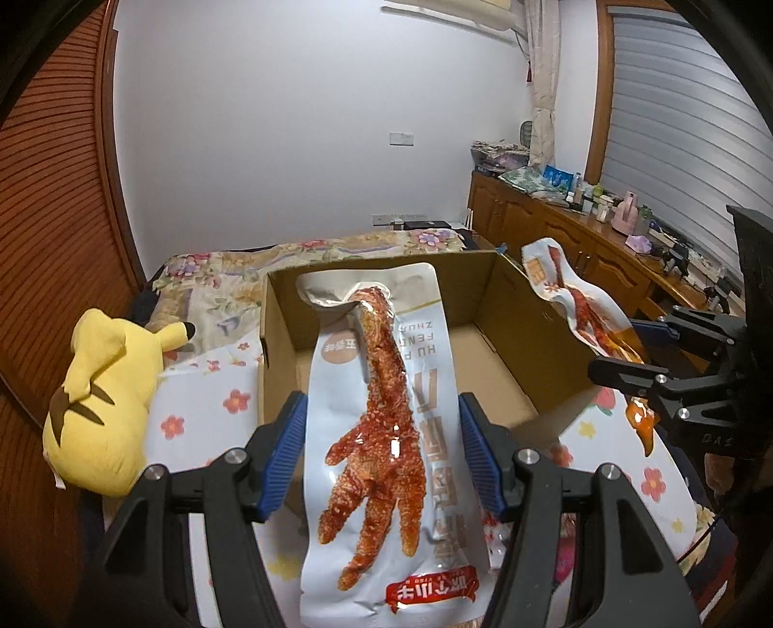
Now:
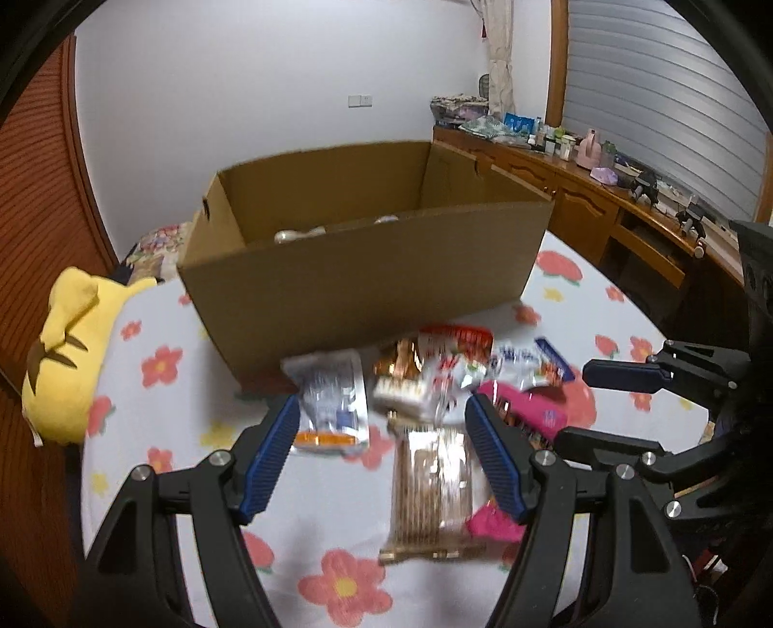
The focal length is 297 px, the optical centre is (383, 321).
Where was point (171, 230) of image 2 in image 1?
[201, 259]
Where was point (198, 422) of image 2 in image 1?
[263, 551]
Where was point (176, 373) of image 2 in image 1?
hidden
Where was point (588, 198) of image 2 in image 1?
[621, 268]
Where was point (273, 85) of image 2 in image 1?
[315, 113]
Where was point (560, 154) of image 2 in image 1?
[597, 215]
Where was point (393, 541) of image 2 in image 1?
out of view
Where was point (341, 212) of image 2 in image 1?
hidden
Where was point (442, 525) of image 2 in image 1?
out of view
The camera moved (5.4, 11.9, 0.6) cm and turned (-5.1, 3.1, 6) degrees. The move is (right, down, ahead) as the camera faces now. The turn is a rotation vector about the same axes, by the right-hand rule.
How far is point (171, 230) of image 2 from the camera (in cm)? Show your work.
Same point in image 1: (201, 259)
Lens distortion: too large to triangulate
Estimated depth ≈ 100.6 cm
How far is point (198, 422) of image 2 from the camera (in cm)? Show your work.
Same point in image 1: (263, 551)
Lens distortion: too large to triangulate
Estimated depth ≈ 20.1 cm
